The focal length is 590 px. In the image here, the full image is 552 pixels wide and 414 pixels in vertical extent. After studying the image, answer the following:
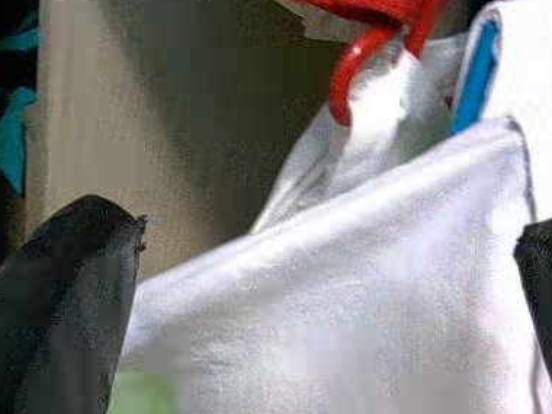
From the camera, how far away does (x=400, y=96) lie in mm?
164

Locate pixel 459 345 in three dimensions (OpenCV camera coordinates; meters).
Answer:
(0.042, 0.032, 0.134)

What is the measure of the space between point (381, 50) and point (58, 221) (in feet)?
0.355

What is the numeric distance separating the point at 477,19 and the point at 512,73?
19 millimetres

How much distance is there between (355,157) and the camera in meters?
0.180

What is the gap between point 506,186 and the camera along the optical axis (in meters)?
0.130

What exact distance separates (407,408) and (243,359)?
0.148ft

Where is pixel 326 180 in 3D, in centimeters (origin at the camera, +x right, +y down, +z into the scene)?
(1.7, -0.9, 20.5)

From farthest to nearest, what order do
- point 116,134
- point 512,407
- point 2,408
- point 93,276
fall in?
point 116,134, point 512,407, point 93,276, point 2,408

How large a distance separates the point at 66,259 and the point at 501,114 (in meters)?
0.119

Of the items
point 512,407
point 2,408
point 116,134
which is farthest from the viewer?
point 116,134

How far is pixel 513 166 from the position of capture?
0.423 feet

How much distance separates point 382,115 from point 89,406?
0.380 feet

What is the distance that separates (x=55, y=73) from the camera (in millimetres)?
476

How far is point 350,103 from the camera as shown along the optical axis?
0.550 ft

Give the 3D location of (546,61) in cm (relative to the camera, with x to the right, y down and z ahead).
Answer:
(7.0, -3.7, 15.0)

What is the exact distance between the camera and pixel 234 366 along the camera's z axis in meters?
0.162

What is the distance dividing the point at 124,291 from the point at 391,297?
7.1 centimetres

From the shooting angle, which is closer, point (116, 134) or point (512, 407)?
point (512, 407)

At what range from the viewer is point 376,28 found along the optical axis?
15.0cm

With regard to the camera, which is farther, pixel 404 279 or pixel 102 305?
pixel 404 279

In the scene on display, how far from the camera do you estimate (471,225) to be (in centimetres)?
13.3
